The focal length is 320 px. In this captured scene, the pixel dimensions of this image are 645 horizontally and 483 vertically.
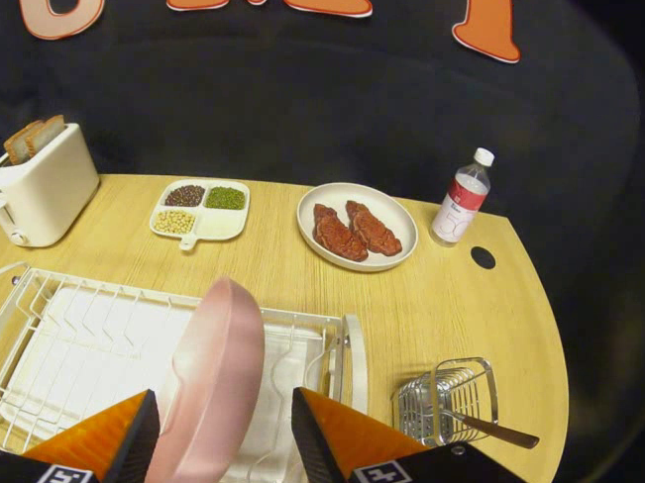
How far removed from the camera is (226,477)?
21.5cm

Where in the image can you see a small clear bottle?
(462, 198)

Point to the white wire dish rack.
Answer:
(45, 348)

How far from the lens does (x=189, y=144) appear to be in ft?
1.963

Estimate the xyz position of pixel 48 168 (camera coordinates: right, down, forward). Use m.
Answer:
(-0.376, -0.133, 0.329)

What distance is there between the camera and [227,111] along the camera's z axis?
0.549 metres

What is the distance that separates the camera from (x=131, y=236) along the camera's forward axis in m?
0.429

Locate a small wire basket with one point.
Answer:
(451,398)

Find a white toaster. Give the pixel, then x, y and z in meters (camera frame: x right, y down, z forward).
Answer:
(40, 185), at (-0.374, -0.101, 0.314)

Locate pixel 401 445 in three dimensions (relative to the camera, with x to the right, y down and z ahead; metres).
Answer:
(0.034, 0.076, 0.087)

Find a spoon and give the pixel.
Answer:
(495, 430)

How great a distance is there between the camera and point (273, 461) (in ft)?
0.779

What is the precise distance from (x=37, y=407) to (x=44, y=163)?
378 mm

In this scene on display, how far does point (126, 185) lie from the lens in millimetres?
513

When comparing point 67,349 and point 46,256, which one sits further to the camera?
point 46,256

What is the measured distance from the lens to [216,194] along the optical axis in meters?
0.507

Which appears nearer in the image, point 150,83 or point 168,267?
point 168,267

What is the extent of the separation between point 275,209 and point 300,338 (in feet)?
0.847

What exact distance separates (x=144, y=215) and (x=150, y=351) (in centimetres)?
27.9

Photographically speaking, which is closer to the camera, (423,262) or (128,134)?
(423,262)

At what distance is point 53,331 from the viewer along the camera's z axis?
0.271 m

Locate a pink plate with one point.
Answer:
(213, 388)

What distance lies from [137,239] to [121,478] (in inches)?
17.33
